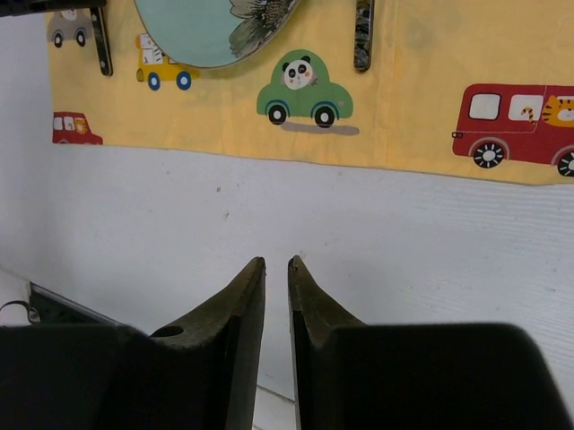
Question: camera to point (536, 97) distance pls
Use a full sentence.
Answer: From the lens, point (536, 97) is about 22.4 cm away.

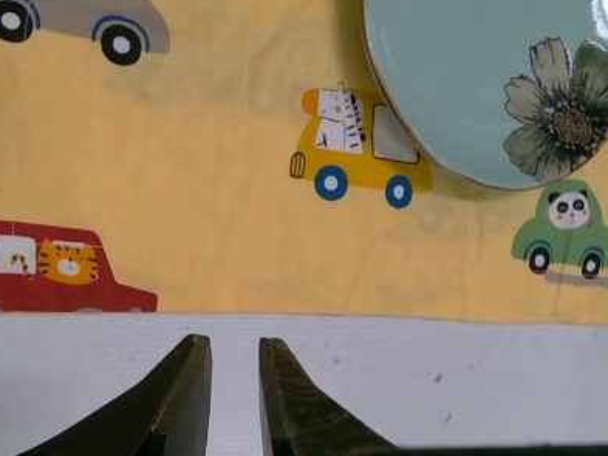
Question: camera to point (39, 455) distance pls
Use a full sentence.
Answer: From the lens, point (39, 455) is about 7.2 cm away.

